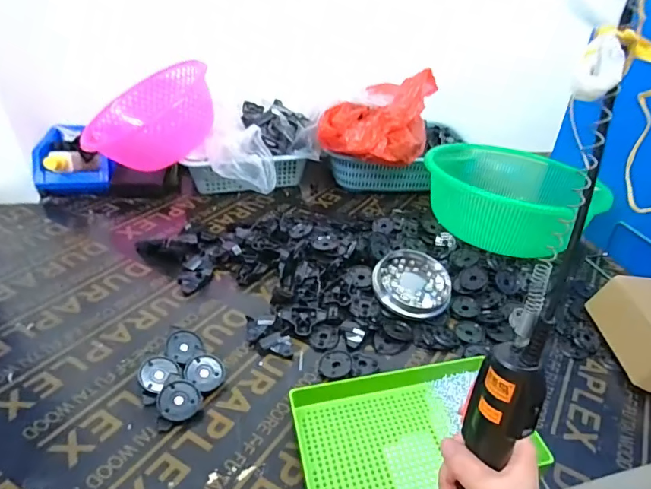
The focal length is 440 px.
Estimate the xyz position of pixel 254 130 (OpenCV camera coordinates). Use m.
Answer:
(-0.130, -0.213, 0.884)

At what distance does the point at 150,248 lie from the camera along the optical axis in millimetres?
745

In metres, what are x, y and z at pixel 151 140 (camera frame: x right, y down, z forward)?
(-0.319, -0.191, 0.893)

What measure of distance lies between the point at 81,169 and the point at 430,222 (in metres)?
0.673

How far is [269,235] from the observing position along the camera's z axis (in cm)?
75.7

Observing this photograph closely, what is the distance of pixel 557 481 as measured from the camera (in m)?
0.424

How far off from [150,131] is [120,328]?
428 mm

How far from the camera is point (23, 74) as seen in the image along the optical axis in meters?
0.907

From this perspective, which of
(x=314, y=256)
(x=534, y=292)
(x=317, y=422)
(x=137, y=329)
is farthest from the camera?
(x=314, y=256)

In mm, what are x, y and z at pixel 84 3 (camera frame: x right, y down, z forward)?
(-453, -456, 951)

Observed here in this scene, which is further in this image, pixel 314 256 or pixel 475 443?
pixel 314 256

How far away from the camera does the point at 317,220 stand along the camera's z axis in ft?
2.749

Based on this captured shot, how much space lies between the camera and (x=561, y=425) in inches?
19.05

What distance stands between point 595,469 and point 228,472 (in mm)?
386

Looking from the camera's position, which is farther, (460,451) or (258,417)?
(258,417)

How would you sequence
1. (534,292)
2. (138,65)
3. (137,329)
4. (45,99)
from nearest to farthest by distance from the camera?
(534,292) → (137,329) → (45,99) → (138,65)

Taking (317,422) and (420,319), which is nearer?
(317,422)

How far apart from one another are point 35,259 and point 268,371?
432mm

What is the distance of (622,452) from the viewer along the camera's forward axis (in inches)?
17.75

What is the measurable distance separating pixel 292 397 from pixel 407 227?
1.483 ft

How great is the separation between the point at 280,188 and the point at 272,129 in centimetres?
12.1

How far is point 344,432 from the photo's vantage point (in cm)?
46.4

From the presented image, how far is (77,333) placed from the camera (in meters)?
0.601
